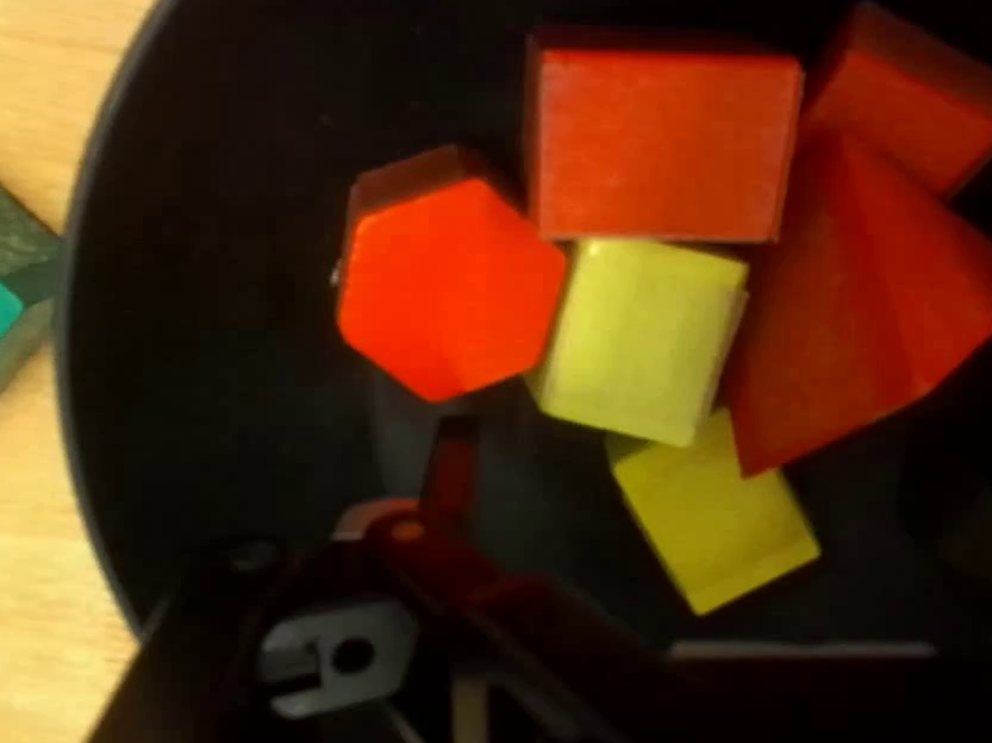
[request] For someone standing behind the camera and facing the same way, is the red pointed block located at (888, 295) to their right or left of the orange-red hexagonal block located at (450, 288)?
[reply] Right.
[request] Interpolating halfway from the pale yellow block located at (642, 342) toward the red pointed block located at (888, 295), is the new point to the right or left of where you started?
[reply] Right.
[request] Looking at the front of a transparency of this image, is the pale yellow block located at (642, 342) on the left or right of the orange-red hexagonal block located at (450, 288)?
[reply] Right.
